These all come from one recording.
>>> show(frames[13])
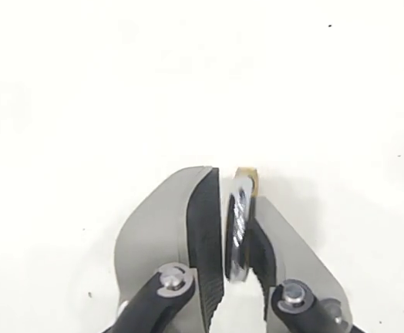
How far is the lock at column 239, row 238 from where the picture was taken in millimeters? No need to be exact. 111
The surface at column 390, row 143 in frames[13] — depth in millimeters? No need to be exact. 167
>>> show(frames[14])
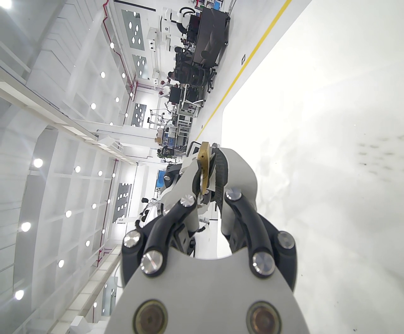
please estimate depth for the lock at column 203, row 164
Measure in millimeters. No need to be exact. 130
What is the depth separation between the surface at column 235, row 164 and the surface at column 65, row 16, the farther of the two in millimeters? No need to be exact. 2653
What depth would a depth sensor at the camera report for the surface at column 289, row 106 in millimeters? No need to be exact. 273
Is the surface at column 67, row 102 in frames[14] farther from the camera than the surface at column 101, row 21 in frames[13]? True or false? True
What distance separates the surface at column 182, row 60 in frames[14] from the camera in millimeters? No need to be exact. 3747
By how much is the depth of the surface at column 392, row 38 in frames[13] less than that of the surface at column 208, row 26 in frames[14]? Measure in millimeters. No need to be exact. 2876
